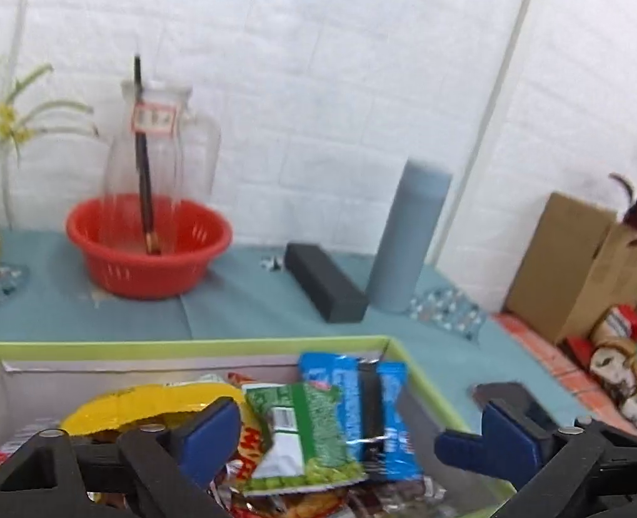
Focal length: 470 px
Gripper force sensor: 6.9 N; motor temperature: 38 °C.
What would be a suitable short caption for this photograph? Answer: Robot gripper above a box of snacks
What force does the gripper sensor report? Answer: 6.9 N
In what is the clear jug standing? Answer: In a red plastic basket
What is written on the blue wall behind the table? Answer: The wall is white rather than blue, and no writing is visible on it.
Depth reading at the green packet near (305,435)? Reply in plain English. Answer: Maybe 8.8 inches.
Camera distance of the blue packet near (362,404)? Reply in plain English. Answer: It's 9.9 inches away.
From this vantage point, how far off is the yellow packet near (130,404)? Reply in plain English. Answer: About 8.2 inches from the camera.
